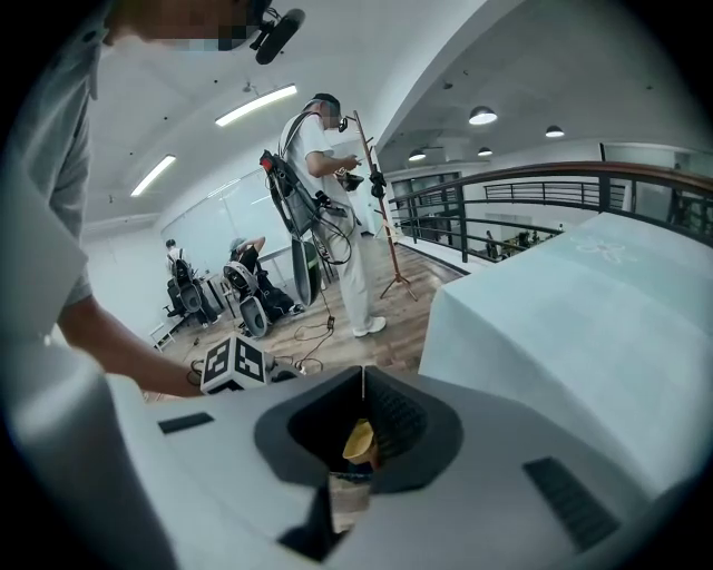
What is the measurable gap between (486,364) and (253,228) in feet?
12.387

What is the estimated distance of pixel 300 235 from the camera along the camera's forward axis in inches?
32.12

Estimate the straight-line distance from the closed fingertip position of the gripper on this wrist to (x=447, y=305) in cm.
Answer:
16.6

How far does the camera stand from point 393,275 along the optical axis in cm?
217.0

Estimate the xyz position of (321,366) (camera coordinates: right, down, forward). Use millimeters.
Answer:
(-289, 590, 1099)

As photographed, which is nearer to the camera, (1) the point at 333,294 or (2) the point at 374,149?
(1) the point at 333,294

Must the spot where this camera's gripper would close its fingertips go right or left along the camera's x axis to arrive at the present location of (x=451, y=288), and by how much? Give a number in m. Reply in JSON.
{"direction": "right", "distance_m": 0.133}

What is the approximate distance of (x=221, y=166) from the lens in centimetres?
230.4

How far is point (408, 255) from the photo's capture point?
2752 millimetres

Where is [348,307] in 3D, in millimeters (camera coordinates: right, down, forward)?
(-97, 167, 1129)

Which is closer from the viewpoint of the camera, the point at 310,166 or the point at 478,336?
the point at 478,336

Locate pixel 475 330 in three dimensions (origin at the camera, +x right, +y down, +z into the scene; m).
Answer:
(0.128, 0.053, 0.168)

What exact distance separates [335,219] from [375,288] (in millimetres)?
1240

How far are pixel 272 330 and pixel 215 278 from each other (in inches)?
86.40

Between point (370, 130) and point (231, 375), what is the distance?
158.95 inches

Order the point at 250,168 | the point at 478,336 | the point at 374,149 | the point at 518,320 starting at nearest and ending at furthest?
1. the point at 518,320
2. the point at 478,336
3. the point at 250,168
4. the point at 374,149

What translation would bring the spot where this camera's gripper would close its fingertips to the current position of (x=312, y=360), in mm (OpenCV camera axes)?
(-372, 531, 1079)

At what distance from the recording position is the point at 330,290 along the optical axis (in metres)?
2.341

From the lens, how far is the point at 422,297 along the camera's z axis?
1.523 m

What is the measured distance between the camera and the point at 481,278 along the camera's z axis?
221mm

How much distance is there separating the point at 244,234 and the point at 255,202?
67.6cm

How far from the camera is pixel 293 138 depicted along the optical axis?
0.616m

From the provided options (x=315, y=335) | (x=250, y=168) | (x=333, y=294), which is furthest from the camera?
(x=250, y=168)

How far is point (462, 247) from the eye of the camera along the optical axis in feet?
5.497

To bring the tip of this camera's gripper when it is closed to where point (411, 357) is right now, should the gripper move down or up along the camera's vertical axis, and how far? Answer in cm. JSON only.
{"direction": "down", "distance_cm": 41.0}

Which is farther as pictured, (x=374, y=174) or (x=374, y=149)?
(x=374, y=149)

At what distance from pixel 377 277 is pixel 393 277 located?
252mm
